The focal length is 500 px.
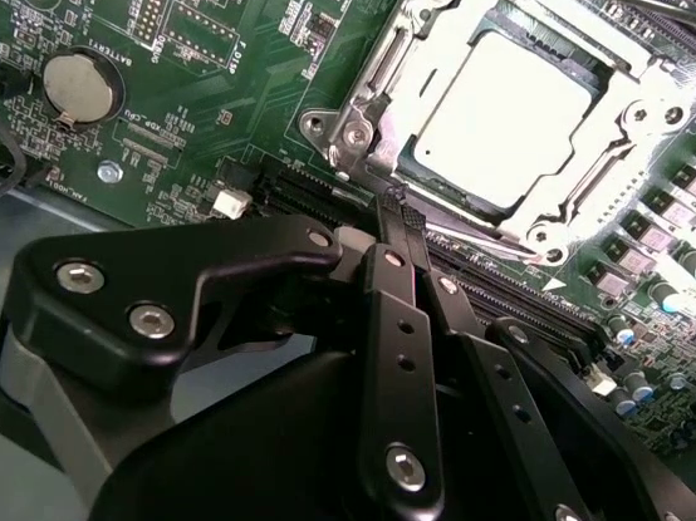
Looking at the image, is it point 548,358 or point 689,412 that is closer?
point 548,358

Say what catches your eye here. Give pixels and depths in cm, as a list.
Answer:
- silver cpu cover [386,72]: 13.9 cm
- thin metal locking lever [481,239]: 16.9 cm
- coin battery [79,85]: 14.4 cm

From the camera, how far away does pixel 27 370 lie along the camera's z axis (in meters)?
0.072

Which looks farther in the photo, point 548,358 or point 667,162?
point 667,162

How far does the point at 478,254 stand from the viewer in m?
0.174

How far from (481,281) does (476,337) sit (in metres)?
0.077

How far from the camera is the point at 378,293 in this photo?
0.102 m

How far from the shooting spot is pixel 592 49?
5.37 inches

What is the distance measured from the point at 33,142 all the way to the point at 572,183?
0.567ft

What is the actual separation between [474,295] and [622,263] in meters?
0.051

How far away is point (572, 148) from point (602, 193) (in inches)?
0.89

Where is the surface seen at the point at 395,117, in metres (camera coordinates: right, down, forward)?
(0.014, -0.042, 0.144)

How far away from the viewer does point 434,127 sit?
0.476 feet

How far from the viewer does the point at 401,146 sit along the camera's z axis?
5.83 inches

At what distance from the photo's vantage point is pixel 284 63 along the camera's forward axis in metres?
0.145

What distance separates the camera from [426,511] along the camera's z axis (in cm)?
6.2

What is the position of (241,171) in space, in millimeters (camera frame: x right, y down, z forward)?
(-30, -26, 143)

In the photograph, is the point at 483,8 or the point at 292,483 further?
the point at 483,8
